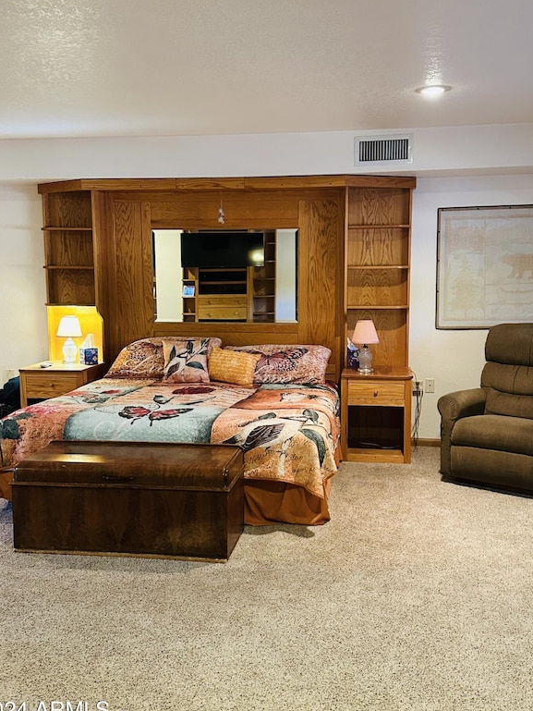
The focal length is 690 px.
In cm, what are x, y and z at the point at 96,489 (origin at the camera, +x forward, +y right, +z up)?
(347, -85, -67)

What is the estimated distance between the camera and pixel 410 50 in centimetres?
322

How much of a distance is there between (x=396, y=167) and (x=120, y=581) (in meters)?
3.48

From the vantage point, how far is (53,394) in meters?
5.43

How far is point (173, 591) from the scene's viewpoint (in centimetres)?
312

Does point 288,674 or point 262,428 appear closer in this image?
point 288,674

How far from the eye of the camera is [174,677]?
2470 millimetres

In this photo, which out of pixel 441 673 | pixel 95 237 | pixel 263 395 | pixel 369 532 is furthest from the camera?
pixel 95 237

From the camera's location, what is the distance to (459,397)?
480cm

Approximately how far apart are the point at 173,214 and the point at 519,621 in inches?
164

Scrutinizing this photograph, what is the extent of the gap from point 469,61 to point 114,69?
177cm

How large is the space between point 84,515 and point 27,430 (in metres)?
0.82

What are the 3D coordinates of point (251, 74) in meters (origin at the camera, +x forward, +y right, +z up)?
(3.60, -0.08, 1.47)

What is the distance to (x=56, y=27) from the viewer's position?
2920 millimetres

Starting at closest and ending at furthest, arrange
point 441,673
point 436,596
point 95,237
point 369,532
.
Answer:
point 441,673 → point 436,596 → point 369,532 → point 95,237

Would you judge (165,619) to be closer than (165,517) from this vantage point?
Yes

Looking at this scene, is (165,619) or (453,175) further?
(453,175)

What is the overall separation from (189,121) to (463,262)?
7.90 feet

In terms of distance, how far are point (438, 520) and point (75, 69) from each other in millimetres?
3135

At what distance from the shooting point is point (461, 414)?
4.74m

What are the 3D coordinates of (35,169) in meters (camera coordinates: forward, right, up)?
(5.47, -1.82, 1.47)

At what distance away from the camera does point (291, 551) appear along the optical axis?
356 centimetres

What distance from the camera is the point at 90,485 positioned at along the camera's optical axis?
346cm
